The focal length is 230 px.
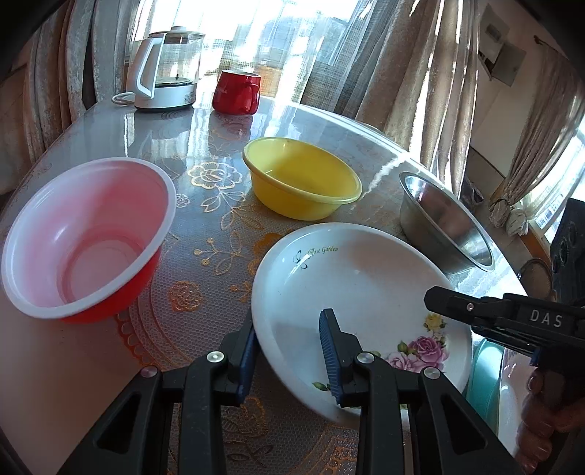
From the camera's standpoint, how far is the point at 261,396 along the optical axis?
0.103 metres

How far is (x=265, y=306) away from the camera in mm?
109

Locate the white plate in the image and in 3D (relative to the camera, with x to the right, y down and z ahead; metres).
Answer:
(350, 288), at (0.046, 0.026, 0.167)

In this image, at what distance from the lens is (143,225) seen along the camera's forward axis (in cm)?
12.8

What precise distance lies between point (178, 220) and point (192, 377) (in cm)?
13.3

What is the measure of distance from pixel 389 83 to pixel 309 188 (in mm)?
944

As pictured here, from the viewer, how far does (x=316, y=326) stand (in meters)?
0.139

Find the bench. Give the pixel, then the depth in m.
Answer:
(205, 219), 0.173 m

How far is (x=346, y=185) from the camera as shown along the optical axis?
216 millimetres

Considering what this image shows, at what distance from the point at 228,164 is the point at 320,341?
209 mm

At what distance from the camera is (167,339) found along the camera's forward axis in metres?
0.106

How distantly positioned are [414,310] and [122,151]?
14.24 inches

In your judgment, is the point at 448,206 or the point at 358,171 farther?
the point at 358,171

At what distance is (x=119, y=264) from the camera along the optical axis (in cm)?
12.1

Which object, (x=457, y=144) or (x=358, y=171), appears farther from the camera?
(x=457, y=144)

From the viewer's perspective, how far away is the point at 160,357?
0.098 m

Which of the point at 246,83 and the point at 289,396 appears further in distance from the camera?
the point at 246,83

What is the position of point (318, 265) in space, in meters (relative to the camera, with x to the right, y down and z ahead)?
(0.020, 0.008, 0.164)

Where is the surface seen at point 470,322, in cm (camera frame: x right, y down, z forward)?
(11.9, 4.5, 10.9)
